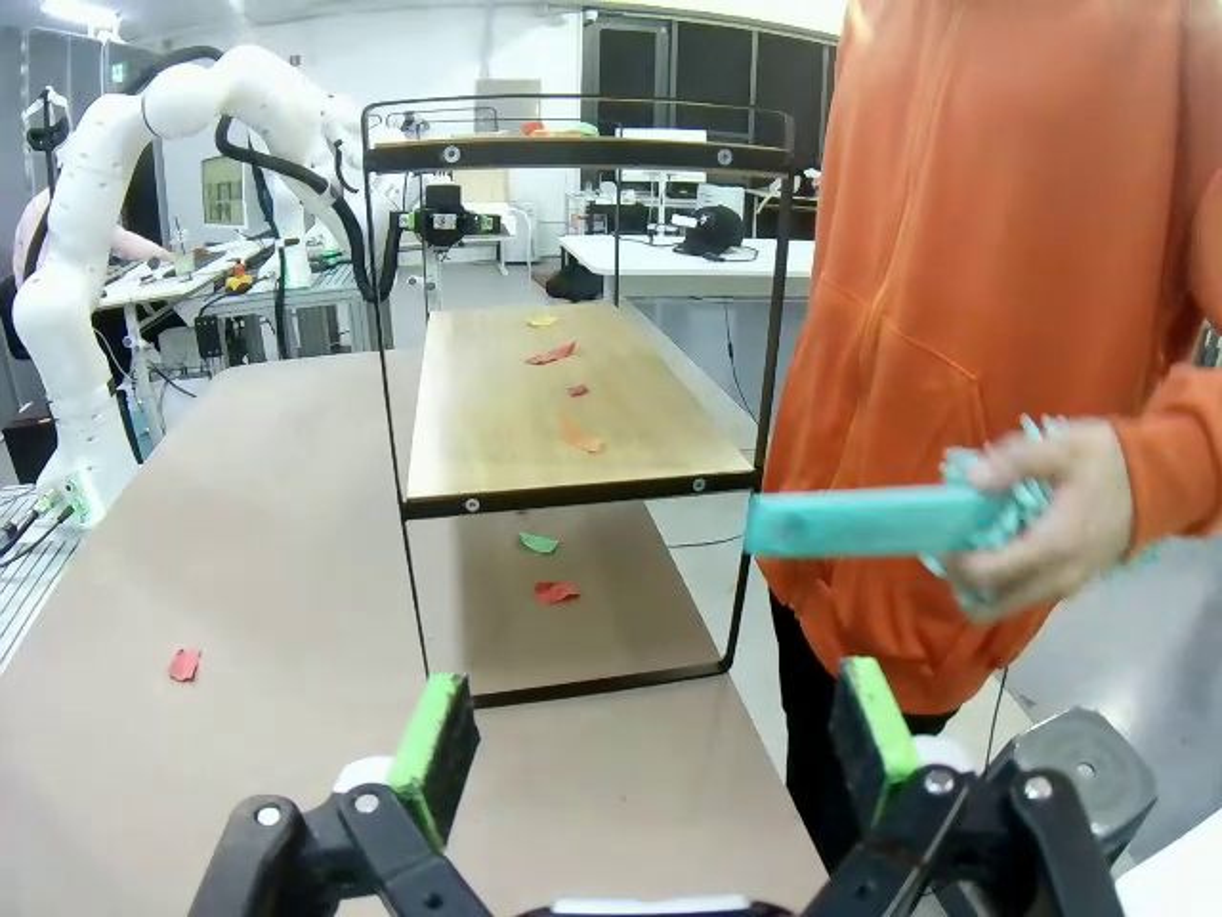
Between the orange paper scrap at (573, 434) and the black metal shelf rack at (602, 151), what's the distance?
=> 0.184 meters.
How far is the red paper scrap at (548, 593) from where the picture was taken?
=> 0.540 meters.
